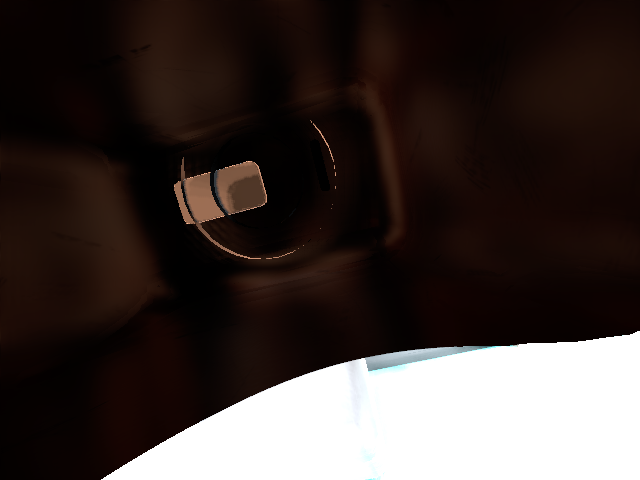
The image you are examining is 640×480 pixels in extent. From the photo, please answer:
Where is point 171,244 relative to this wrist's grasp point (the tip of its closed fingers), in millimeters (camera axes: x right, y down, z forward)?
(-36, 7, -95)

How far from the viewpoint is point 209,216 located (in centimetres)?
6.2

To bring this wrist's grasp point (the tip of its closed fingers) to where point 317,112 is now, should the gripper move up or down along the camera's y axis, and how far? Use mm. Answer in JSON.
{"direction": "up", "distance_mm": 26}

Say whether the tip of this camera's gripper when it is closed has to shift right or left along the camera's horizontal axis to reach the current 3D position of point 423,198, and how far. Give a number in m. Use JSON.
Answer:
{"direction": "right", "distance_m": 0.025}

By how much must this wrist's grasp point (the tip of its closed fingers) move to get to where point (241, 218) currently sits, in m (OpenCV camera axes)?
(-0.016, -0.001, -0.096)

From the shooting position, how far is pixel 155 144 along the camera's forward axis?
0.056m

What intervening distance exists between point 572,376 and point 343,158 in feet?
0.693

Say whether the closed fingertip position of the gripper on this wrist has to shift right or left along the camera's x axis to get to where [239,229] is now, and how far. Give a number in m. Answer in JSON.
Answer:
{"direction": "left", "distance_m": 0.016}

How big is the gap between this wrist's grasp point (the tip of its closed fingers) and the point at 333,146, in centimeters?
10.2

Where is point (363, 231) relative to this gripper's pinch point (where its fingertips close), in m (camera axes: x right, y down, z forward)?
(0.017, 0.003, -0.098)

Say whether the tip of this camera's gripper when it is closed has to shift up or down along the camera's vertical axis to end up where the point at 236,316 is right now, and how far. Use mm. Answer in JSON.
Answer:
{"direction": "down", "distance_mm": 18}

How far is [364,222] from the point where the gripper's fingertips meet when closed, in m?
0.100

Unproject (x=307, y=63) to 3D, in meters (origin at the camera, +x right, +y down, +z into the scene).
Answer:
(-0.002, -0.032, 0.042)

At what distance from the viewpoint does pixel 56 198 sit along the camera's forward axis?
4.4 cm

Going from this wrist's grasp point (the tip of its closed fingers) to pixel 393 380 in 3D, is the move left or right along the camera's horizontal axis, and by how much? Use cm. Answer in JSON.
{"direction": "right", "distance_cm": 2.3}

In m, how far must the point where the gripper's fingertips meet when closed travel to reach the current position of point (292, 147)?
0.101

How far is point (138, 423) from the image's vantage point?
16 mm

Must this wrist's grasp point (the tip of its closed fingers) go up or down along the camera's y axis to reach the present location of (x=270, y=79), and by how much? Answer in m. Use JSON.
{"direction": "up", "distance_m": 0.025}
